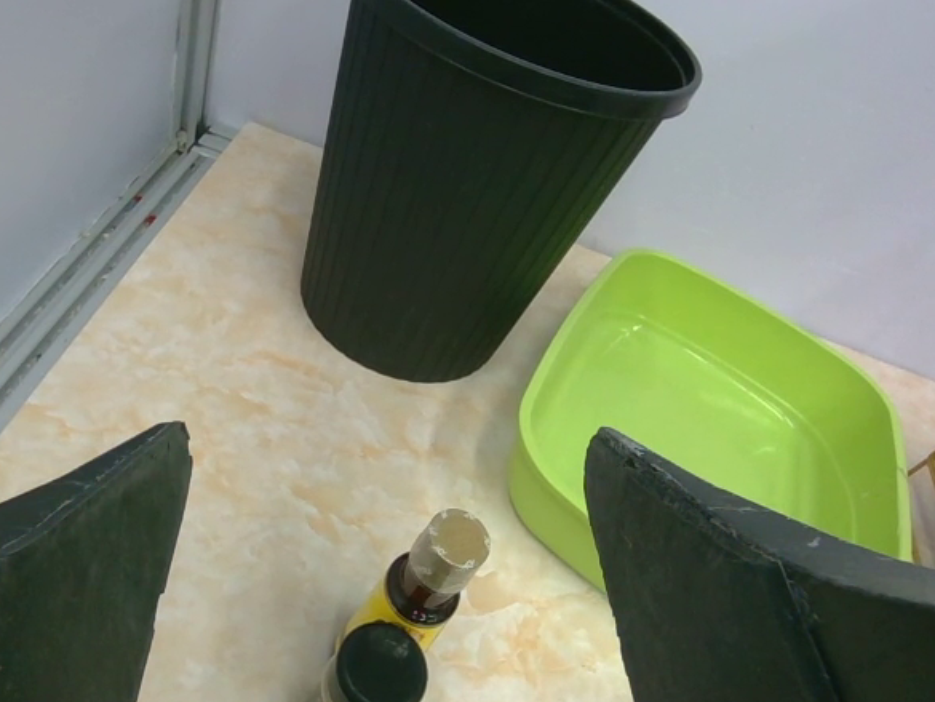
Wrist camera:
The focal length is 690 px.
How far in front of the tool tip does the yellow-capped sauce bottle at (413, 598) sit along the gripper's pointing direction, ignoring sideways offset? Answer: 3.4 cm.
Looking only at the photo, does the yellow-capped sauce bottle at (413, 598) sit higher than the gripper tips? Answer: No.
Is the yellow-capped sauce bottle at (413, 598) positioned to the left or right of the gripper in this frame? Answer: Right.
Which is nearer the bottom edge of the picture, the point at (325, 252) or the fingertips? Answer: The fingertips.
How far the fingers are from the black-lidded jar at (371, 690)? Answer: 18.0 cm.
